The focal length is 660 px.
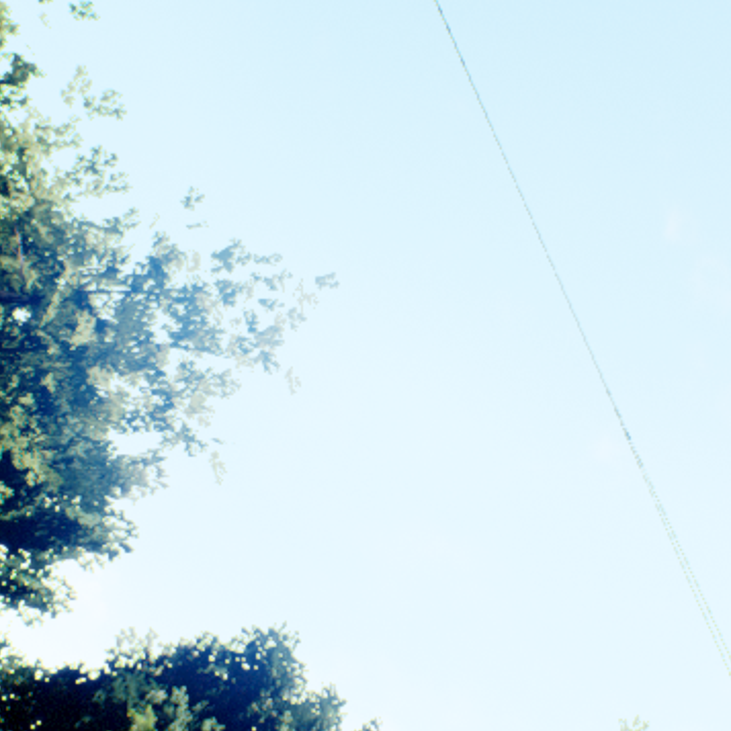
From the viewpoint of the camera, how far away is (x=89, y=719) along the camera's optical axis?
167ft

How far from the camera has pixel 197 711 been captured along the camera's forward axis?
5423 centimetres

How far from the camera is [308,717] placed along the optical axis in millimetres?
61792

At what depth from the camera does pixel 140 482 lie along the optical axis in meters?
59.1

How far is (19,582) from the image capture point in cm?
5142

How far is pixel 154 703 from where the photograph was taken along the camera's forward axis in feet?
190

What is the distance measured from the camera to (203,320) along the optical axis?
20874mm

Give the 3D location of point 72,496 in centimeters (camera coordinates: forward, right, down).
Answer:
(5456, -2311, 1084)

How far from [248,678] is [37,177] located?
5708 cm

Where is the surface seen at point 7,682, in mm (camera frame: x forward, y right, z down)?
(59479, -31210, 28327)

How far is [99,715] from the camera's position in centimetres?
5177

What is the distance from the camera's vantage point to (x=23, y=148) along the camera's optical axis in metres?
18.9

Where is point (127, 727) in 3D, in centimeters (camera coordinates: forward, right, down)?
(4761, -1689, 2641)
